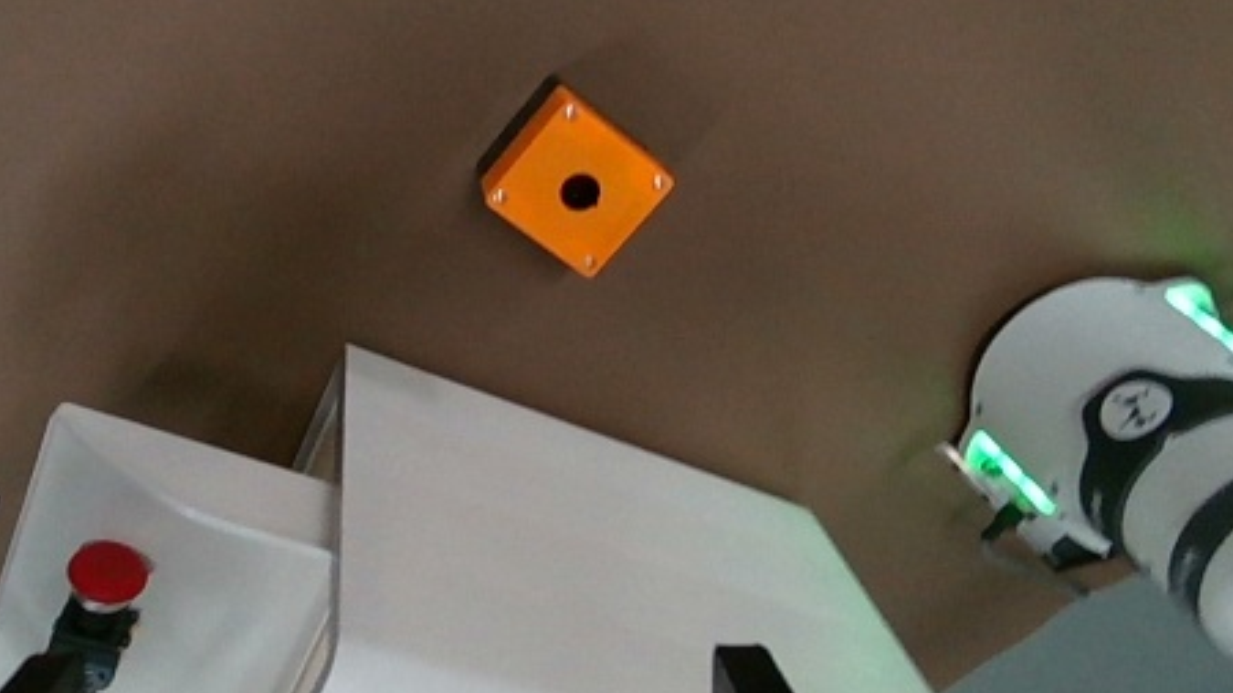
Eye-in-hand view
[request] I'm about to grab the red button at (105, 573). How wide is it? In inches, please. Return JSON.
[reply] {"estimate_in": 1.6}
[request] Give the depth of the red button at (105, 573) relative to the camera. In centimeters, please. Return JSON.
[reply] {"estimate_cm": 52.7}
